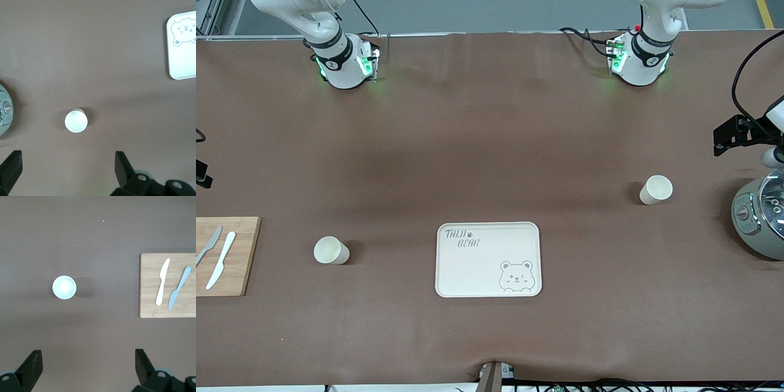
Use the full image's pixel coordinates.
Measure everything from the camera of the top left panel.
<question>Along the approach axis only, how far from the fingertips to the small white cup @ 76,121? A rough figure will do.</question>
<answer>Approximately 14 in.</answer>
